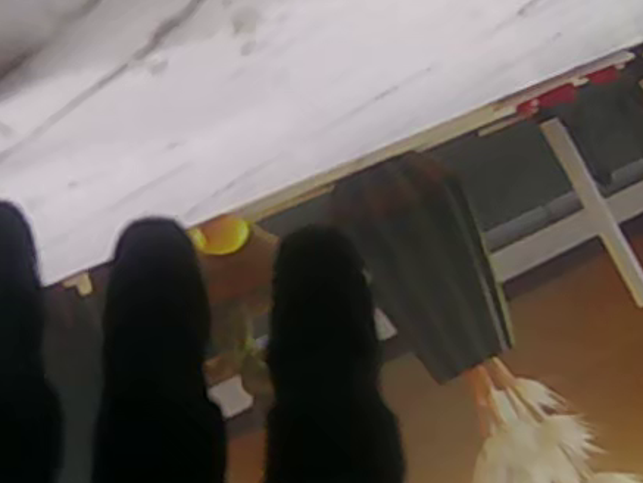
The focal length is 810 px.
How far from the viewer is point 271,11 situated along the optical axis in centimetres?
16.7

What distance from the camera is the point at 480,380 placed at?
0.709m

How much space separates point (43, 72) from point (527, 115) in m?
0.689

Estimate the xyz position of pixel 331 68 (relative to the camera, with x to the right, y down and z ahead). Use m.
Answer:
(0.002, -0.048, 0.229)

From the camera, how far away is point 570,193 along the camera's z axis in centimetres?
78.4

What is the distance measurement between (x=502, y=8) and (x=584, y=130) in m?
0.582

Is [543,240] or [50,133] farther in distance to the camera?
[543,240]

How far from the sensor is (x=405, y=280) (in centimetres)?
68.9

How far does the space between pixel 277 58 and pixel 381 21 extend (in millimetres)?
31

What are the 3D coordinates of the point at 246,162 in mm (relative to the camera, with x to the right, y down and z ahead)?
(-28, -28, 286)

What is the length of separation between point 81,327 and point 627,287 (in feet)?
1.609

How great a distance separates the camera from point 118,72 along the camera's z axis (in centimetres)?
15.8

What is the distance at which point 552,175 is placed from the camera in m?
0.780

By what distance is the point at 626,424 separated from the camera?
29.46 inches

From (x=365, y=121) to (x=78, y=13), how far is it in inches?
7.62

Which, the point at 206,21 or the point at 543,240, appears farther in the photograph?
the point at 543,240

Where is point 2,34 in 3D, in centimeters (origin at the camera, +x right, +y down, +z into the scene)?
(-5.1, -3.3, 12.2)

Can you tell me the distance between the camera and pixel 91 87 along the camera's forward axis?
158 millimetres

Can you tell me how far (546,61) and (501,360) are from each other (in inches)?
15.99

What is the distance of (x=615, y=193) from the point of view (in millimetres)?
800
